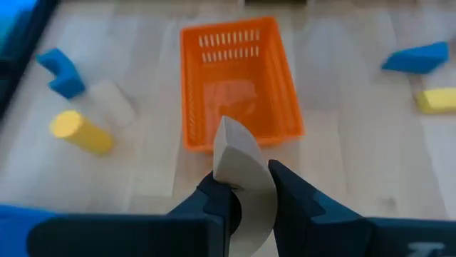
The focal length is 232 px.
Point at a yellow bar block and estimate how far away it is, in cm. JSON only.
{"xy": [437, 100], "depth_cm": 24.0}
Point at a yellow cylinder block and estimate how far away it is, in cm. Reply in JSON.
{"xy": [79, 134], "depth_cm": 22.5}
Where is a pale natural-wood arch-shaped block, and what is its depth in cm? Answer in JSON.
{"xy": [238, 168], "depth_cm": 7.8}
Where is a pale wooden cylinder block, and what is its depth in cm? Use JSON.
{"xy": [112, 105], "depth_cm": 29.0}
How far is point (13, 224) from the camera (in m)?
0.245
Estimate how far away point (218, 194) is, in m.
0.070
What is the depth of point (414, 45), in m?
0.272
